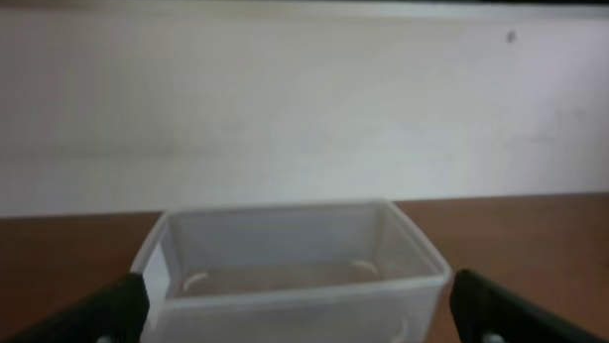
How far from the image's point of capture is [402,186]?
2.288ft

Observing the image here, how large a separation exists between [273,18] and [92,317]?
0.573 m

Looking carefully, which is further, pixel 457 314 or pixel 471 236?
pixel 471 236

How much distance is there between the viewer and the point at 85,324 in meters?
0.068

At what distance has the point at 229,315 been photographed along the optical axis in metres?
0.301

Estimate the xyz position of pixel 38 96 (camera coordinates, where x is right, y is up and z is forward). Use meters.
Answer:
(-0.471, 0.132, 0.560)

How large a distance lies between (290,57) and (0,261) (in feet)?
1.885

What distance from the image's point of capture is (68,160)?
602 mm

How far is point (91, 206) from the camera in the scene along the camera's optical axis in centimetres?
63.7

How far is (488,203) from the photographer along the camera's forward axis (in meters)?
0.711

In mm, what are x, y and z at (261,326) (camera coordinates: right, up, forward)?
(-43, -153, 314)

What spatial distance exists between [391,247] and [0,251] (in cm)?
62.5

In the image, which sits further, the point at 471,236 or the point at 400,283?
the point at 471,236

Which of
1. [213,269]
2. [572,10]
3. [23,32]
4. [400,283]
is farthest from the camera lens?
[572,10]

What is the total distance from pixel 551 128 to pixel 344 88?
46.4 cm

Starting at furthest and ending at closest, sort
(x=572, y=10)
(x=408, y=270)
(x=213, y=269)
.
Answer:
(x=572, y=10)
(x=213, y=269)
(x=408, y=270)

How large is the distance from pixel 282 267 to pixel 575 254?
48.9cm

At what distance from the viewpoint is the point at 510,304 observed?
0.232 feet

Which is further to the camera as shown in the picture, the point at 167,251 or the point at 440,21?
the point at 440,21

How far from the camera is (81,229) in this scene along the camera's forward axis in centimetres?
58.4

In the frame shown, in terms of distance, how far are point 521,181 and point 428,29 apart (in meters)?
0.410

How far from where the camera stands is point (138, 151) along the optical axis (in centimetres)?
61.1

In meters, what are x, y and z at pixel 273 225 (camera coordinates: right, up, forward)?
(-0.045, -0.078, 0.462)
